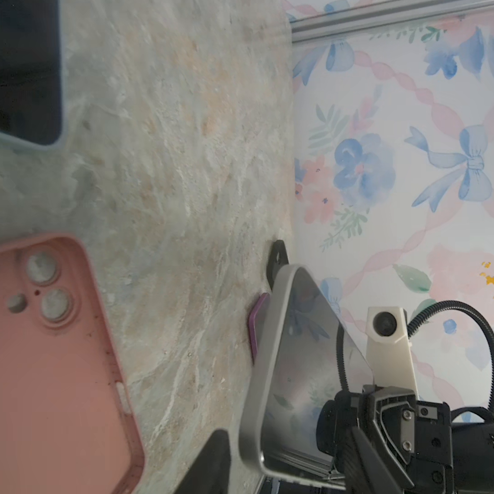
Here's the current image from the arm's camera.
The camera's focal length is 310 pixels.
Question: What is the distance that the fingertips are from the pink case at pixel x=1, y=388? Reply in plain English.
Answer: The pink case at pixel x=1, y=388 is located 121mm from the end effector's fingertips.

